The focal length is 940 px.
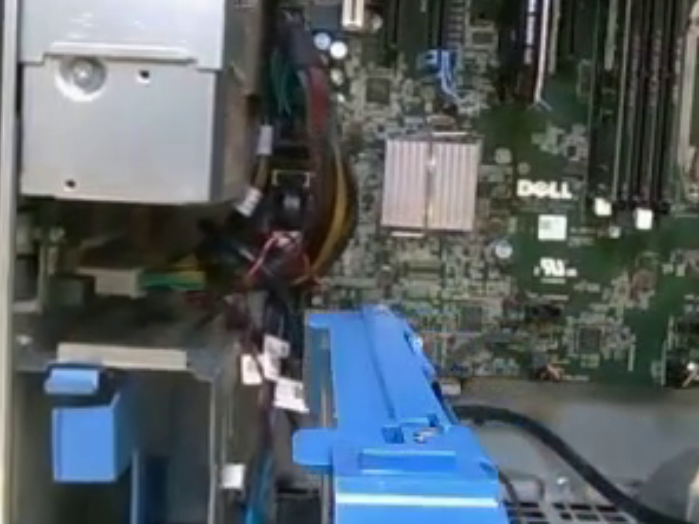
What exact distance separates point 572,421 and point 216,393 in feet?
0.73

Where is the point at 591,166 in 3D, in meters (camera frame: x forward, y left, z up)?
(0.453, -0.115, 0.046)

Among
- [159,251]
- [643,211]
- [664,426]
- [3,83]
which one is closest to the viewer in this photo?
[3,83]

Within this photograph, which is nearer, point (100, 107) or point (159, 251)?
point (100, 107)

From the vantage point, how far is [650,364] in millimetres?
468

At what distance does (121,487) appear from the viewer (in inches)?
15.58

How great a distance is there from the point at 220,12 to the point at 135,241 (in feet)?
0.40

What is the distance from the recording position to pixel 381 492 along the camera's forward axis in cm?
11.2

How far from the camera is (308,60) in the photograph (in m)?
0.38

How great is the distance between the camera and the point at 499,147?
456 millimetres

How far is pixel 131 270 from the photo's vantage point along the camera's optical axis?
14.72 inches

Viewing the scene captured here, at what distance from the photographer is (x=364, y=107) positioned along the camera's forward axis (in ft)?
1.49

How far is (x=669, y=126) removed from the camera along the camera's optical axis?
0.45 metres

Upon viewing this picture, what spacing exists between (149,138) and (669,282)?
27.7 centimetres

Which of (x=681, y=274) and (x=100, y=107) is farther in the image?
(x=681, y=274)

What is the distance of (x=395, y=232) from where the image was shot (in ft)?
1.49

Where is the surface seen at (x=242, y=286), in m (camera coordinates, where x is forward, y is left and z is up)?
(0.398, 0.046, -0.010)

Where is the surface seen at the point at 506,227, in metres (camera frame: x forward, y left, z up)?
(0.459, -0.076, 0.017)

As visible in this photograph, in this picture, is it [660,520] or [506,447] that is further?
[506,447]

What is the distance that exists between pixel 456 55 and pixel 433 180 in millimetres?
61

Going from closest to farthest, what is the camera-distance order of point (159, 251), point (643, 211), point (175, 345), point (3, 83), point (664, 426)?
1. point (3, 83)
2. point (175, 345)
3. point (159, 251)
4. point (643, 211)
5. point (664, 426)

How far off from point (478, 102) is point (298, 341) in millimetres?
144

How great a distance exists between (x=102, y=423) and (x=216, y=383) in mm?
41
